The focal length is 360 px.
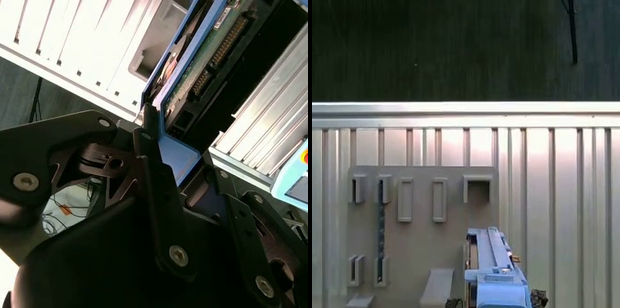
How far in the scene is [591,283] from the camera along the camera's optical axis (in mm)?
496

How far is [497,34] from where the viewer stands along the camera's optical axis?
52.94 inches

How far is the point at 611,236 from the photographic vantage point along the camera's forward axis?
49.9 centimetres

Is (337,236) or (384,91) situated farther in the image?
(384,91)

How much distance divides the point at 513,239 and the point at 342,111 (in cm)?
29.8

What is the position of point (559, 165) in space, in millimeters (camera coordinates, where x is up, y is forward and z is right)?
(-15, 504, 131)

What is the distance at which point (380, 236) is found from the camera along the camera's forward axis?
485 mm

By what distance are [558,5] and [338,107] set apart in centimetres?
110.5

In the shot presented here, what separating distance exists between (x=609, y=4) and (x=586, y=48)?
0.192 m

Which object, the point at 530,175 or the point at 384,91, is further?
the point at 384,91

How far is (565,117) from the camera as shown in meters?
0.508

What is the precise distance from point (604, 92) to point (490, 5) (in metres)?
0.528

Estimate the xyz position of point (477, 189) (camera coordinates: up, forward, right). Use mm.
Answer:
(-49, 495, 15)

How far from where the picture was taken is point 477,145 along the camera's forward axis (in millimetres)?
506

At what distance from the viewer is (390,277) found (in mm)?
491

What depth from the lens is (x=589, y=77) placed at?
1340 millimetres

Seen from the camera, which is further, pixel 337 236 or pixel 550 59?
pixel 550 59

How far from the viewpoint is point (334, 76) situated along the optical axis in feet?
4.407

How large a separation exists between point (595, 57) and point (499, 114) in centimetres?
99.2

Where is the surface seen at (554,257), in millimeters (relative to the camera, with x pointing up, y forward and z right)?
(-144, 499, 124)

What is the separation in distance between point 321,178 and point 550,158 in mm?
321
